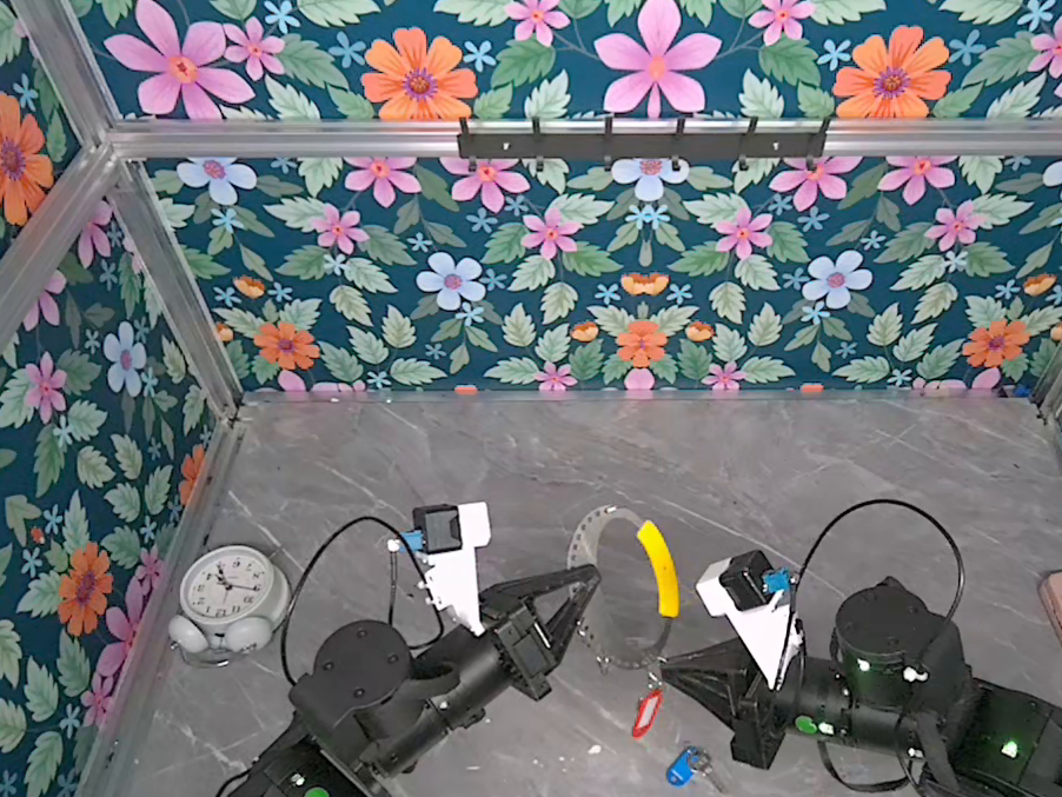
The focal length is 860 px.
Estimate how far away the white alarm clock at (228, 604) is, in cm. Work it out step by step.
Edge pixels: (211, 661), (245, 547)
Real size ≈ 13.4 cm
Apparent size = √((245 - 211)² + (661 - 547)²) = 119 px
Depth = focal length · real size / apparent size = 860 · 13.4 / 119 = 96.8 cm
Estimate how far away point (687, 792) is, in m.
0.88
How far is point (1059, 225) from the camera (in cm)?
106.1
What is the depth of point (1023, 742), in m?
0.52
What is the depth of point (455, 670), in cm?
58.9
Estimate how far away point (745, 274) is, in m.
1.12
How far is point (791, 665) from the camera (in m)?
0.61
